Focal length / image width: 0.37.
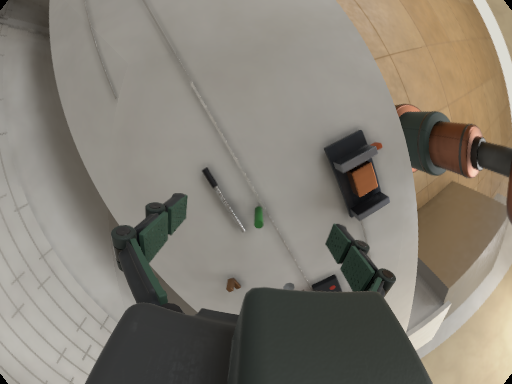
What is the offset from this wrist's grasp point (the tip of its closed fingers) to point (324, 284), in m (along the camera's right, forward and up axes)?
(0.172, 0.255, -0.211)

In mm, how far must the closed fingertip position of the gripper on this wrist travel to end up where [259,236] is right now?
236

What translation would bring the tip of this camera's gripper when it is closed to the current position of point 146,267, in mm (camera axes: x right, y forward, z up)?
(-54, -99, -7)

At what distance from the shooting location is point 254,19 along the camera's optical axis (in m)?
0.255

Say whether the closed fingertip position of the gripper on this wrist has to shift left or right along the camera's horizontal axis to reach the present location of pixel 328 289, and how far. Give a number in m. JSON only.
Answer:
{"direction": "right", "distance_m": 0.189}

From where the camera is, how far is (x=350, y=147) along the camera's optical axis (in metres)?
0.322

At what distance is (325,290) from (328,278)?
37mm

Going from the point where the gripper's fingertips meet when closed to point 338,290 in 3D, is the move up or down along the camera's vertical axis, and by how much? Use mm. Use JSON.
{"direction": "down", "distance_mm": 242}

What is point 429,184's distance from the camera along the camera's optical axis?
1287 mm

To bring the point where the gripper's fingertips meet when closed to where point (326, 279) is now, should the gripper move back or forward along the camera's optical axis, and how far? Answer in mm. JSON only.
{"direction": "forward", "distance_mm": 262}

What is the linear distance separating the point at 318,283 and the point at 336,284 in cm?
5.0

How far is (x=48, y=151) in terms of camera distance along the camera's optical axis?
1.719 feet

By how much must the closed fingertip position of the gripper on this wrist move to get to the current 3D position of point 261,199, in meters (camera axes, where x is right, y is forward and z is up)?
(0.007, 0.199, 0.013)

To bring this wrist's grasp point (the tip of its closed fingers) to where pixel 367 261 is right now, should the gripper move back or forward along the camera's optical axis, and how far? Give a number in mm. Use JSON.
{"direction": "back", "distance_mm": 57}

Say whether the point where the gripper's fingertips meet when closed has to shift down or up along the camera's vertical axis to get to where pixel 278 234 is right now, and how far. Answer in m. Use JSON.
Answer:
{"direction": "down", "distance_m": 0.062}

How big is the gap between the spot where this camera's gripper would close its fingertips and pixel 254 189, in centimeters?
19.5

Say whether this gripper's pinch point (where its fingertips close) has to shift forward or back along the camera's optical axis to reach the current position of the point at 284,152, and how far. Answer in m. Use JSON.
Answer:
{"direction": "forward", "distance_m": 0.170}

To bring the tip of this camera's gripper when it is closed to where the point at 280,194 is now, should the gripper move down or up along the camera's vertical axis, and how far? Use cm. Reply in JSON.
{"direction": "up", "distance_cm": 2.3}

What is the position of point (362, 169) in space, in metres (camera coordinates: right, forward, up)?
(0.194, 0.305, 0.041)
